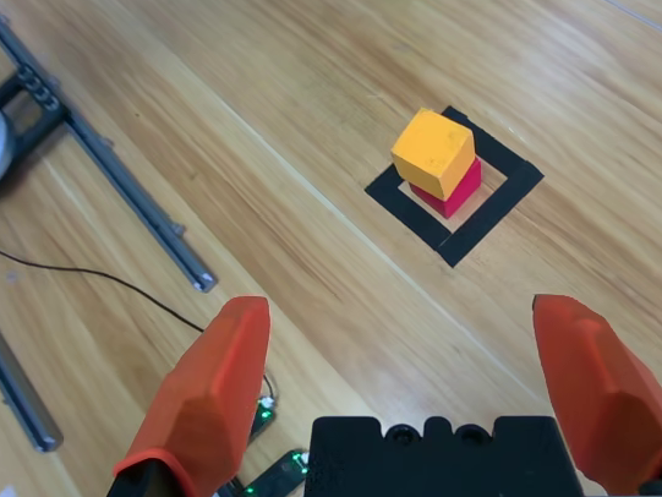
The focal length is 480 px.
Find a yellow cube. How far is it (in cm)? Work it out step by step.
Pixel: (433, 153)
Endpoints: (402, 133), (466, 172)
Span in the image = √((466 - 402)² + (172 - 133)²) = 75 px
True span ≈ 5.2 cm
Distance from the camera = focal length · true span / span in the image = 480 · 5.2 / 75 = 33.3 cm
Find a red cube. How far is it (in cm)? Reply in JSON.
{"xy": [471, 183], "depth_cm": 36.4}
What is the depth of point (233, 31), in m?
0.478
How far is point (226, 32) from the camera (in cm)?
48.0
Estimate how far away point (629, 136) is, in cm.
36.6
